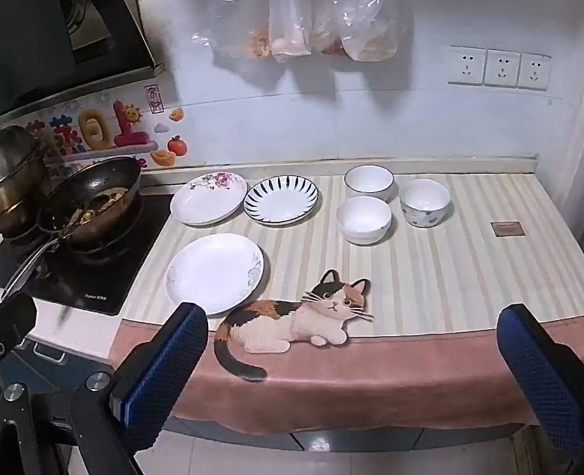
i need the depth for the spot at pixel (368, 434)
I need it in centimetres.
That's 83 centimetres.
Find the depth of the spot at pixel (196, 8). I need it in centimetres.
Roughly 70 centimetres from the viewpoint.
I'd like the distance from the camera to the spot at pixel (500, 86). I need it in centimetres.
70 centimetres from the camera.
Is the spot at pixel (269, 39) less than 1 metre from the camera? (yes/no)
Yes
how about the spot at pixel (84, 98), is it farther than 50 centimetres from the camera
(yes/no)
Yes
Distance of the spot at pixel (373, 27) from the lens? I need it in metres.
Approximately 0.55 metres.
